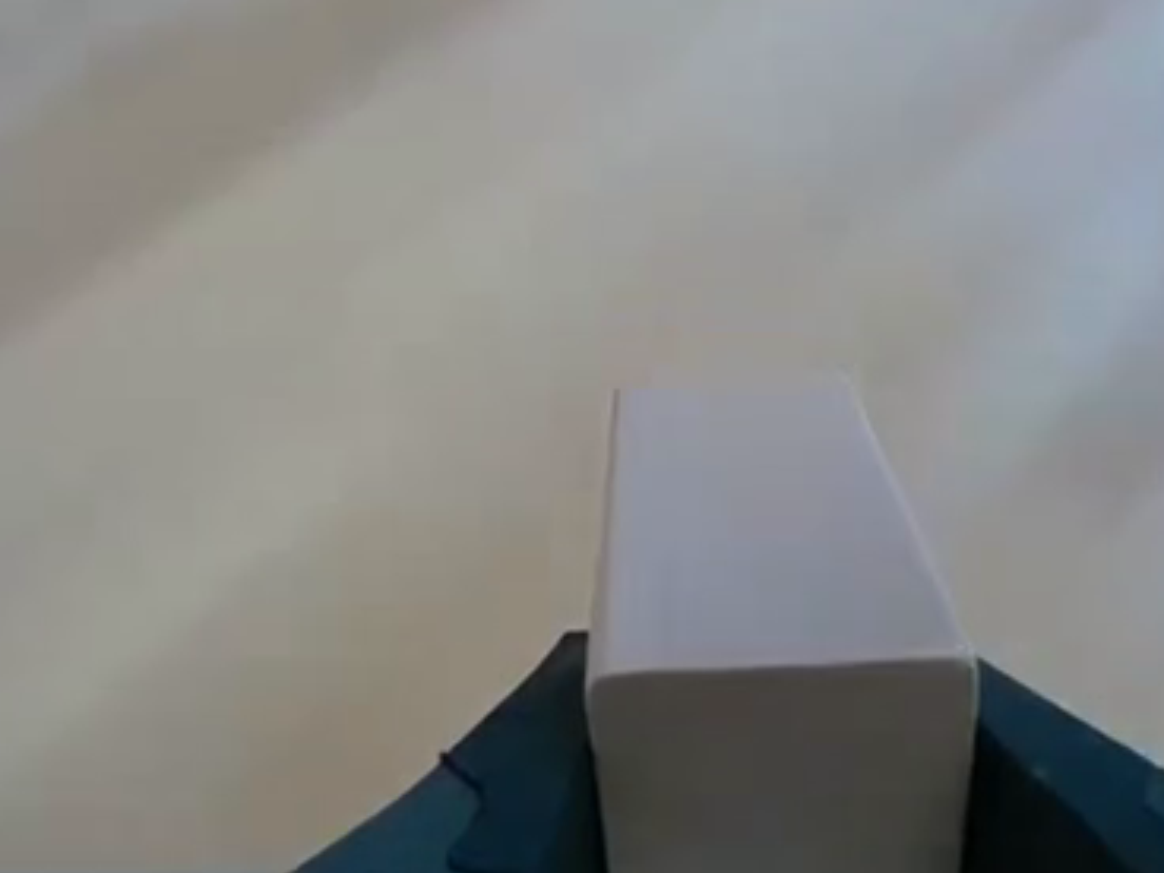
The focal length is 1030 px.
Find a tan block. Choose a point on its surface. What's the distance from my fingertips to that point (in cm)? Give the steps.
Where the fingertips would meet: pixel (755, 694), depth: about 11.0 cm
Tan block: pixel (757, 631), depth: about 8.4 cm
Forward = object depth - fingertip depth = 8.4 - 11.0 = -2.6 cm
Right of the fingertips: about -0.2 cm
Down from the fingertips: about -1.0 cm
Distance = sqrt(forward^2 + right^2 + down^2) = sqrt((-2.6)^2 + (-0.2)^2 + (-1.0)^2) = 2.8 cm
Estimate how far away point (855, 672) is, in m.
0.080
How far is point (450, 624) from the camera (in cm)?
30.7
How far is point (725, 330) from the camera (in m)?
0.347
